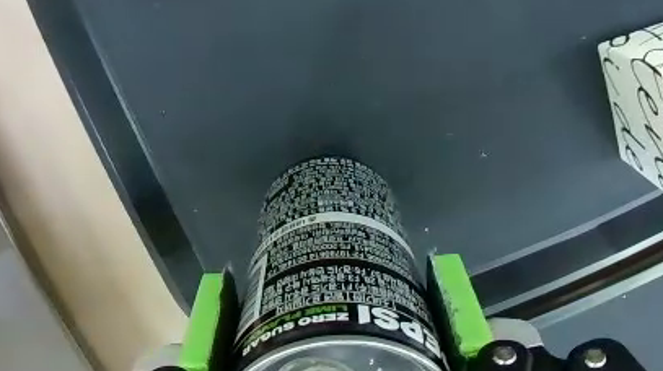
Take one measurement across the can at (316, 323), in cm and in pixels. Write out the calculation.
Actual size ≈ 4.0 cm
Edge pixels: (240, 323), (430, 323)
Size in the image = 430 − 240 = 190 px
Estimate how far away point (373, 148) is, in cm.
23.2
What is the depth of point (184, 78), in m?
0.23
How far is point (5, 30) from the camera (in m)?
0.23
